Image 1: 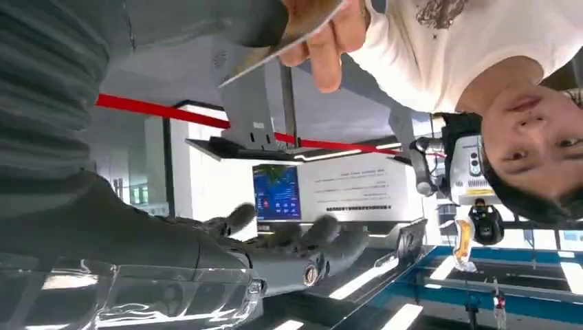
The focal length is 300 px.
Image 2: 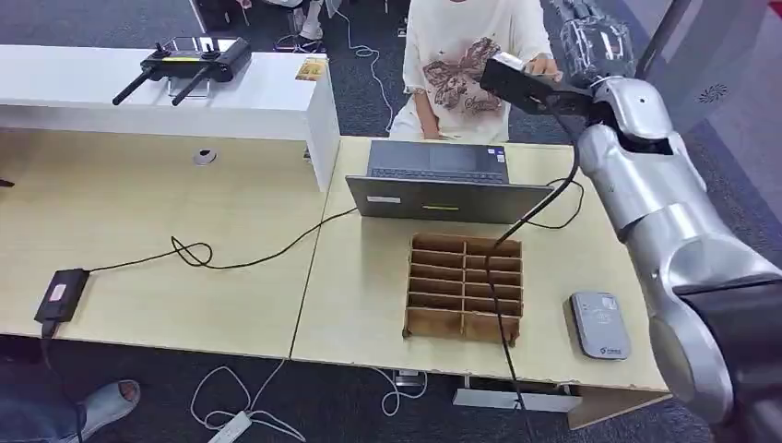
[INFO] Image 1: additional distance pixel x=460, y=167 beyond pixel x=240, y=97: 0.24 meters
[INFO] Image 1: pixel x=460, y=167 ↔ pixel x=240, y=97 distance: 1.19 meters
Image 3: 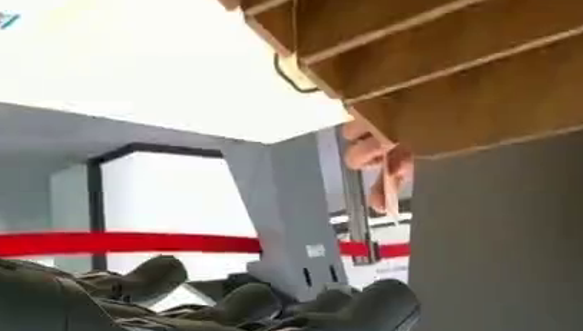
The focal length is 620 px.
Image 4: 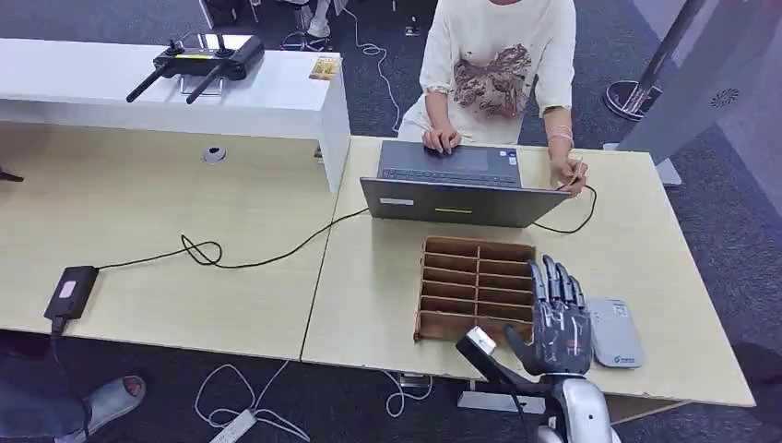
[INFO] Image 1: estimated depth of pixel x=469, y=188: 1.54 meters
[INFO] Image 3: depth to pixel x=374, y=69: 0.21 meters
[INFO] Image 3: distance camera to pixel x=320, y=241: 1.57 meters
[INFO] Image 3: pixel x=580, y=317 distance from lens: 0.24 meters
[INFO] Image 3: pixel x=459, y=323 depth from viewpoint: 0.27 meters
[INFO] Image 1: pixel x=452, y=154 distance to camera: 1.61 meters
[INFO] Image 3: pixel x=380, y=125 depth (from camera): 0.23 meters
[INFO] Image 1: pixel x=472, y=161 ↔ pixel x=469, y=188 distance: 0.14 meters
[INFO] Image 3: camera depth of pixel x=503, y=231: 0.27 meters
